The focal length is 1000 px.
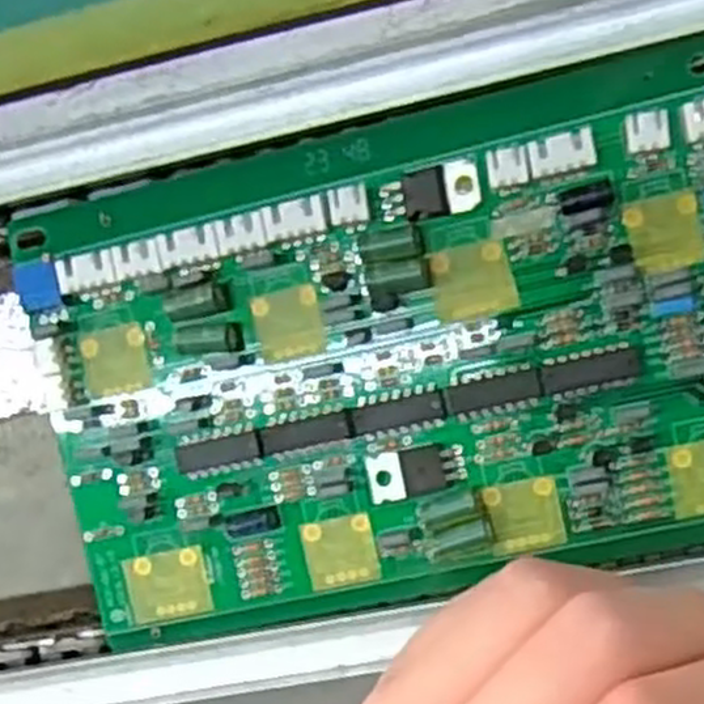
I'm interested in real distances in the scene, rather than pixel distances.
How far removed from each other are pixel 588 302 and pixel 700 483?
4.4 centimetres

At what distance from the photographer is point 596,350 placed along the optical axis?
203 mm

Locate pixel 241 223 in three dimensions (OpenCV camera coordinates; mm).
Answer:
(-23, -27, 213)

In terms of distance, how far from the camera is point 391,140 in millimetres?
212

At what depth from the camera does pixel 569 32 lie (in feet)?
0.651

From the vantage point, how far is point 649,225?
0.202m

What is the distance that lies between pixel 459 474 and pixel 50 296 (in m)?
0.096

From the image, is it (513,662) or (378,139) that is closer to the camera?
(513,662)

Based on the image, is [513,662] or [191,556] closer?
[513,662]

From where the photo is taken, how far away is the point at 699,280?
0.199 metres

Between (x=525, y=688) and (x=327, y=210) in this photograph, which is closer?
(x=525, y=688)

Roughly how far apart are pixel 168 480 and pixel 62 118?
0.079 meters

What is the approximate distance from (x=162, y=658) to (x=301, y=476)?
0.051m

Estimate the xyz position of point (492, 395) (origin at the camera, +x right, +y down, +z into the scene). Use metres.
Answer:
(0.029, 0.009, 0.207)

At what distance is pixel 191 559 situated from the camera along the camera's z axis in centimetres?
22.2

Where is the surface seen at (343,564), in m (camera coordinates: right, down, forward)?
(-0.002, 0.046, 0.215)

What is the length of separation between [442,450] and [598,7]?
0.092 metres

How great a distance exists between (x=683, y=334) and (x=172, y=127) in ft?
0.374

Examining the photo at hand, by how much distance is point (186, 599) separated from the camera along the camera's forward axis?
0.223 m

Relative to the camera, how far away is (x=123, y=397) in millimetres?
222

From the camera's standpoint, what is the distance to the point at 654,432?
0.662ft
